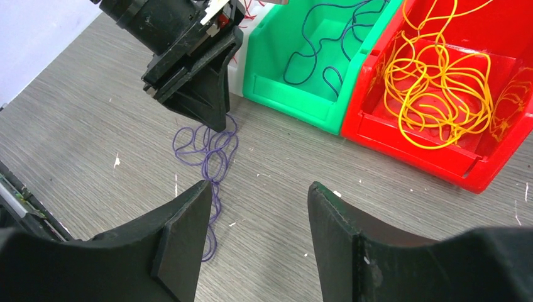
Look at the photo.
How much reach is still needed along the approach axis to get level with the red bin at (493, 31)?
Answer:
Approx. 18 cm
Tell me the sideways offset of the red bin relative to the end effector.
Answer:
Right: 23 cm
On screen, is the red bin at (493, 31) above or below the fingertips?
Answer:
Above
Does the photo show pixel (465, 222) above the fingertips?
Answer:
No
